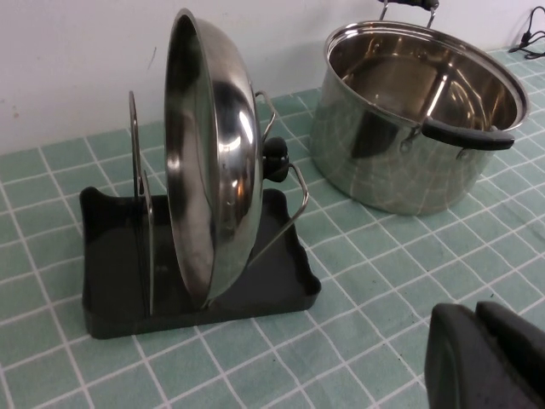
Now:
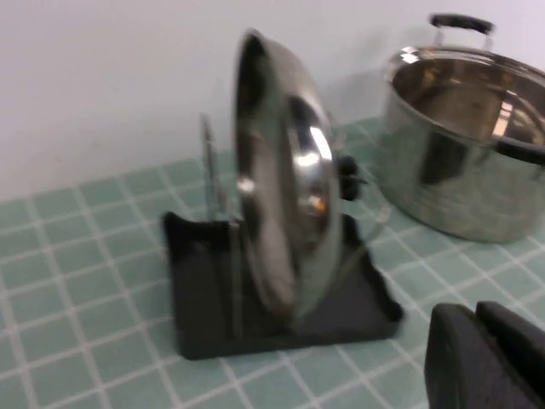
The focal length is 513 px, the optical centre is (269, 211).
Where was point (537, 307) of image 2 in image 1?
[451, 277]
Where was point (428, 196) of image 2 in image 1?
[354, 170]
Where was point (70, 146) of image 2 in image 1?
out of view
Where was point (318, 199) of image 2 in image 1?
[240, 184]
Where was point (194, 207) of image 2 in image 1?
[120, 181]
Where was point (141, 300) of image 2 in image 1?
[58, 278]
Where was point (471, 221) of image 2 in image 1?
[393, 194]
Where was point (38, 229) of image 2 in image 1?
out of view
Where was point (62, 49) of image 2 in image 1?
out of view
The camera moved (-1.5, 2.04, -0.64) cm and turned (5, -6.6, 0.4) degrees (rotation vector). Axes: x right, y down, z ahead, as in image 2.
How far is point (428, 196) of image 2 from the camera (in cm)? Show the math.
Match in image 1: (354, 170)
Lens distortion: small
With the camera's turn undone = (354, 170) rotated by (-5, 6.6, -0.4) degrees = (416, 214)
Disparity in y = 214 − 196 = 18 px
Pixels from centre = 214 − 211 = 3 px
Depth = (focal length × move down − pixels from centre × move ahead) ÷ disparity = (513 × 2.04 − 3 × (-0.64)) ÷ 18 = (1046.52 − (-1.92)) ÷ 18 = 1048.44 ÷ 18 = 58.2 cm
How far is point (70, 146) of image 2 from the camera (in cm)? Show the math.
Match in image 1: out of view, so can't triangulate
Estimated depth ≈ 57.6 cm
